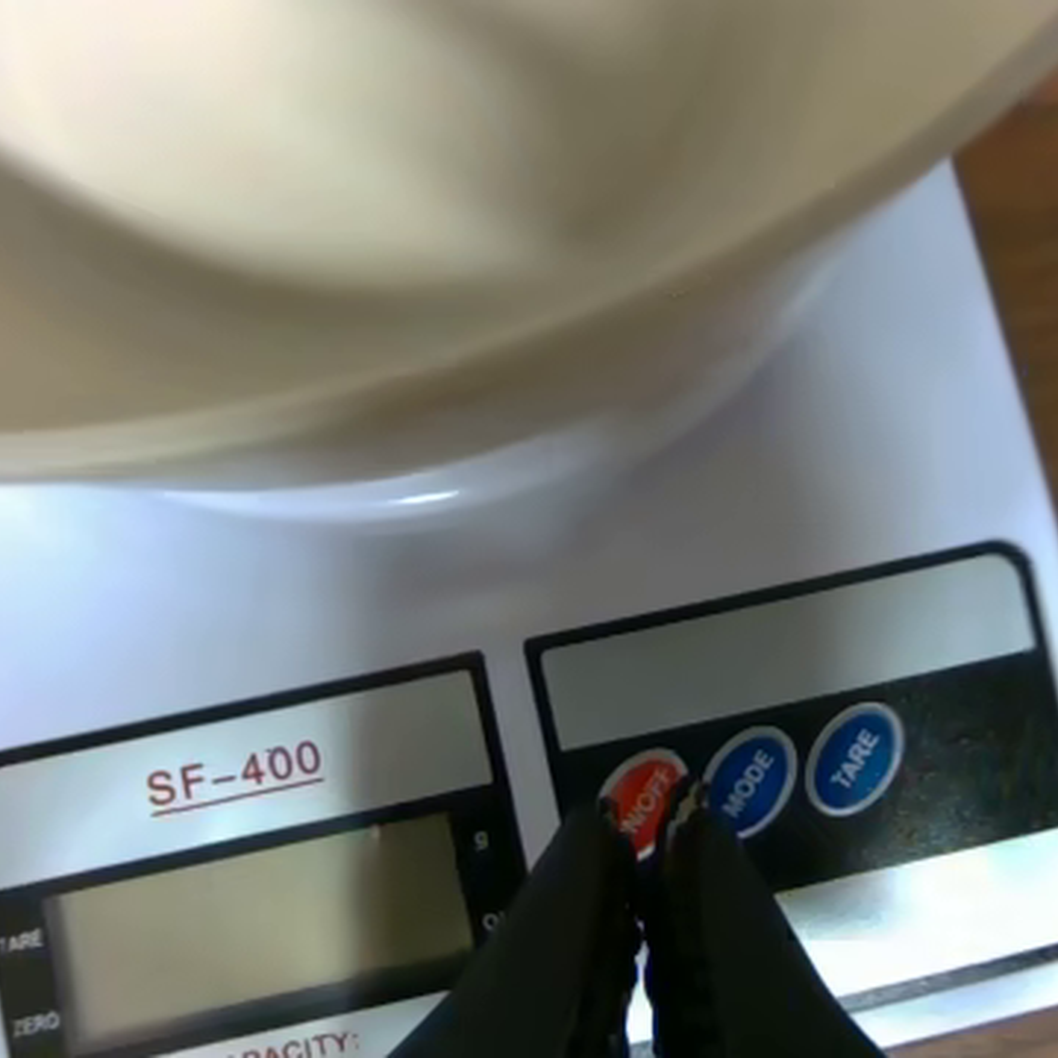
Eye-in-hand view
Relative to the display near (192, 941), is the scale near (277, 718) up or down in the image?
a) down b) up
b
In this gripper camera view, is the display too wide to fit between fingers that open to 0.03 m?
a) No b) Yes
a
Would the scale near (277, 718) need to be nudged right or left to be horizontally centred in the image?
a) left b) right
b
